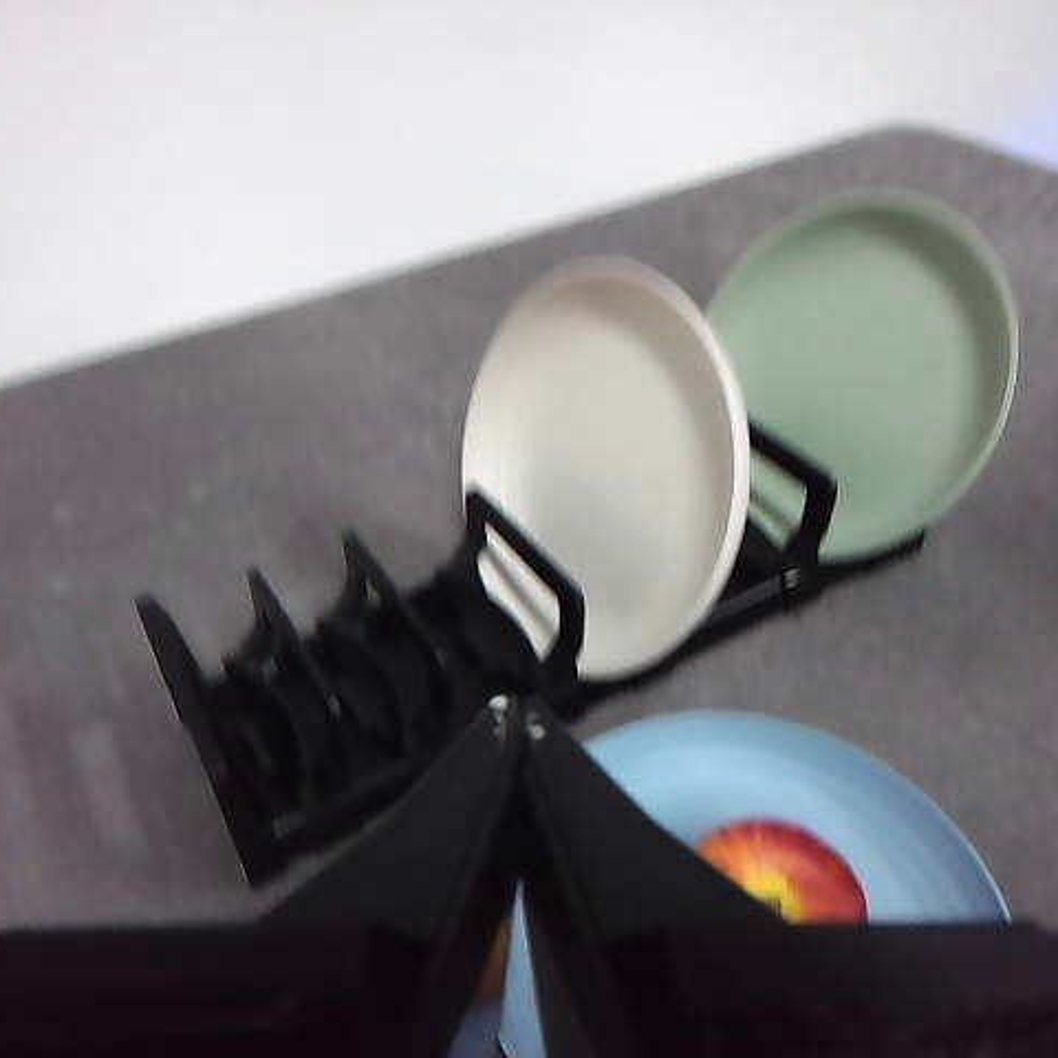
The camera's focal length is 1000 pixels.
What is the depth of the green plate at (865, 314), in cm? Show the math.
Physical size ~ 14.4 cm
Edge pixels: (761, 422), (1011, 297)
Size in the image = sqrt((1011 - 761)**2 + (422 - 297)**2) = 280 px
Depth = focal length * physical size / size in the image = 1000 * 14.4 / 280 = 51.4 cm
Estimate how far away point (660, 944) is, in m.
0.061
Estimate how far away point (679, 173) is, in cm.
101.0
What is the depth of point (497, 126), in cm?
87.7
